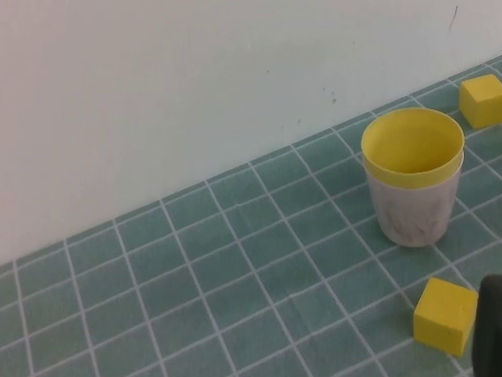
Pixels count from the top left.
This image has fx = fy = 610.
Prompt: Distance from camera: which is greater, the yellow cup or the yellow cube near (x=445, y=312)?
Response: the yellow cup

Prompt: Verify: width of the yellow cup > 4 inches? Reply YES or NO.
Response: NO

